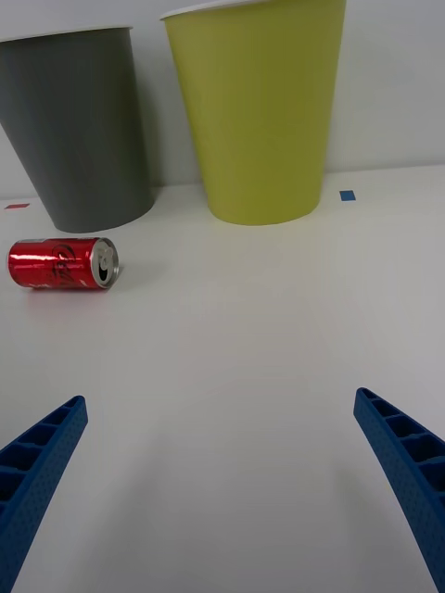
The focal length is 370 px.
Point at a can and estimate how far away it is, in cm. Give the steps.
Location: (63, 263)
Edges: (63, 238), (63, 289)
Size in pixels = 289 − 238 = 51 px
Real size ≈ 5.3 cm
Distance = focal length × real size ÷ size in pixels = 370 × 5.3 ÷ 51 = 38.5 cm
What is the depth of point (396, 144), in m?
0.56
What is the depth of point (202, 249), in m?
0.43
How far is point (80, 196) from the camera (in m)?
0.48
